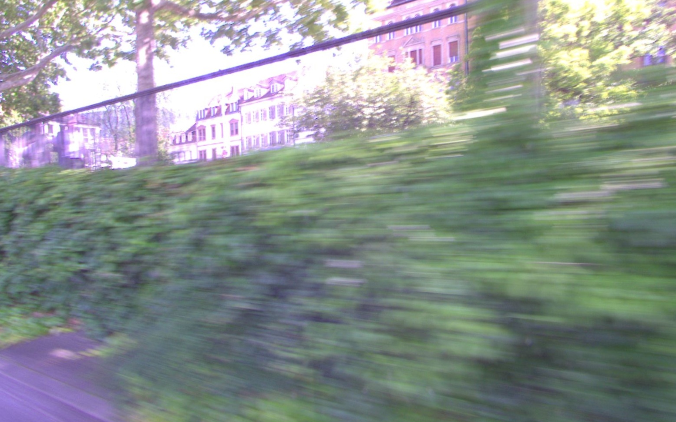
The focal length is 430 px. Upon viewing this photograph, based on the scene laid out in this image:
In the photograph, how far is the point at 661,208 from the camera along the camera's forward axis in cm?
182

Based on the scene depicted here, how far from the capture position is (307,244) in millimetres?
2853

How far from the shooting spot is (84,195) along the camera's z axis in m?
4.62

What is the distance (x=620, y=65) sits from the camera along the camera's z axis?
2.45 m

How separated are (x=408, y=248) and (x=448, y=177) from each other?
417 millimetres

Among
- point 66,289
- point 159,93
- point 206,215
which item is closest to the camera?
point 206,215

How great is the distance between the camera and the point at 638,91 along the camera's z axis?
2.26 meters

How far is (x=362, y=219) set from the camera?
2.48 metres

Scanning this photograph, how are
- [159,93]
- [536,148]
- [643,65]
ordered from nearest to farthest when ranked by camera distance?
[536,148]
[643,65]
[159,93]

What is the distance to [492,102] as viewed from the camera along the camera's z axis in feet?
8.63

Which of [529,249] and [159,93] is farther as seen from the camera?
[159,93]

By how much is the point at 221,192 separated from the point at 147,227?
1082 mm

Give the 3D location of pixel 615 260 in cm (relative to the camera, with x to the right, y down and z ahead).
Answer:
(132, 23, 195)

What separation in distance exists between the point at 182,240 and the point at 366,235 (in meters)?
1.96

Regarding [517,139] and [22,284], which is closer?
[517,139]

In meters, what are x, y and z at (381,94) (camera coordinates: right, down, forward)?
(0.33, -0.83, 3.16)

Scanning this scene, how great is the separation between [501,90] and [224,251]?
2142 millimetres

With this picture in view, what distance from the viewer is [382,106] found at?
10.5ft

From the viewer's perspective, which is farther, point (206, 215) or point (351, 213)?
point (206, 215)

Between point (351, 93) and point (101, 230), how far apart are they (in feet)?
9.22

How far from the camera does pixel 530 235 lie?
206cm

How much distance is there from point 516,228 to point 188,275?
268cm

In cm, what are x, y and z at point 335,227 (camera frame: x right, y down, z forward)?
(-1, 10, 265)
